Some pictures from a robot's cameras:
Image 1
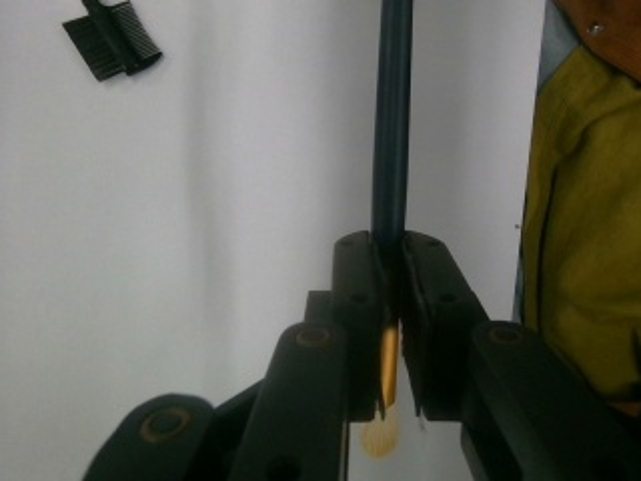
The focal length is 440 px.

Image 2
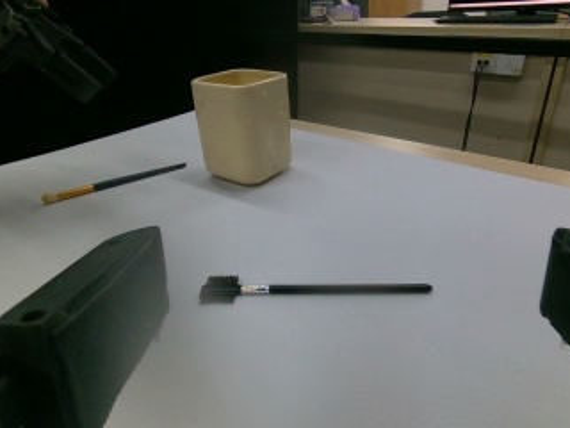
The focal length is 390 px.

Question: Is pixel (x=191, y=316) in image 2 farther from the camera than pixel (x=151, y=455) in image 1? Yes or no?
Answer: Yes

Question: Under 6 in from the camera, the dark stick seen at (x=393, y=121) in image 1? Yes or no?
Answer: Yes

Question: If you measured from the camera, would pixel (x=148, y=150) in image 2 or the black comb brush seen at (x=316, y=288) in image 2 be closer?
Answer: The black comb brush seen at (x=316, y=288) in image 2

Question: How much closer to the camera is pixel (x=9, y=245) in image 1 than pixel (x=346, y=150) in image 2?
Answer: 13.6 in

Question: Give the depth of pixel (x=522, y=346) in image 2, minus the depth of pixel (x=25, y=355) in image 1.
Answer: 1.9 in

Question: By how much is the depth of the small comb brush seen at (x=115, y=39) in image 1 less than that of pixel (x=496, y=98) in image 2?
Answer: 45.7 in

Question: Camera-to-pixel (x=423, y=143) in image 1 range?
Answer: 7.2 in

